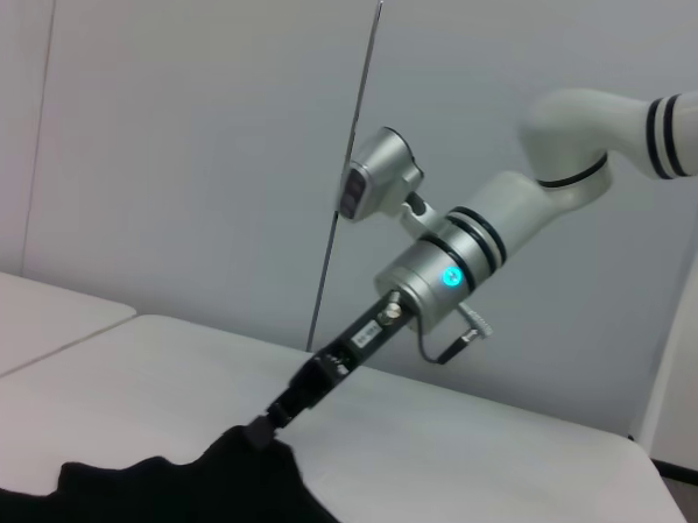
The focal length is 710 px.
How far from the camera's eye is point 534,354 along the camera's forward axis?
79.1cm

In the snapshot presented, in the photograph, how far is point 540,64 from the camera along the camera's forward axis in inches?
29.08

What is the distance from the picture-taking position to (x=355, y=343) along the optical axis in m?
0.49

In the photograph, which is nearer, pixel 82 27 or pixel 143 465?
pixel 143 465

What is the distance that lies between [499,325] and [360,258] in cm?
17.1

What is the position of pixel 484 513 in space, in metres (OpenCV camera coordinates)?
(0.100, 0.187, 0.531)

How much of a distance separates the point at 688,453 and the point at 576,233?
209.7 cm

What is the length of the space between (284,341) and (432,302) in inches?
14.29

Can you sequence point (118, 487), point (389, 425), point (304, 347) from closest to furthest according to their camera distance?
point (118, 487), point (389, 425), point (304, 347)

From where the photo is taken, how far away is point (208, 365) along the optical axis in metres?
0.70

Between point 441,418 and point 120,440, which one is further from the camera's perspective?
point 441,418

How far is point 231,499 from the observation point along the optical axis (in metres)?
0.47

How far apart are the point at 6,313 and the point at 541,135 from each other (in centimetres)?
54.5

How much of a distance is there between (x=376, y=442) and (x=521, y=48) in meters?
0.42

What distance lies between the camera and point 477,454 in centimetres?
63.0

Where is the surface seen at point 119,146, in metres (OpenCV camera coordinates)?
(-0.263, -0.133, 0.815)

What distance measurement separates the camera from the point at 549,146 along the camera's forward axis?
517mm

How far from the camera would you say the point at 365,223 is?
79.2 cm

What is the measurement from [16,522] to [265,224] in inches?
18.14

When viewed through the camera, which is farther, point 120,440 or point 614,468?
point 614,468

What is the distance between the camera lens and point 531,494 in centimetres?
57.9

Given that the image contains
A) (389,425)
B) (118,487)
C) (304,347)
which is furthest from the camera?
(304,347)

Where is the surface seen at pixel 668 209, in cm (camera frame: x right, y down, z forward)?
(32.8, -5.4, 74.6)
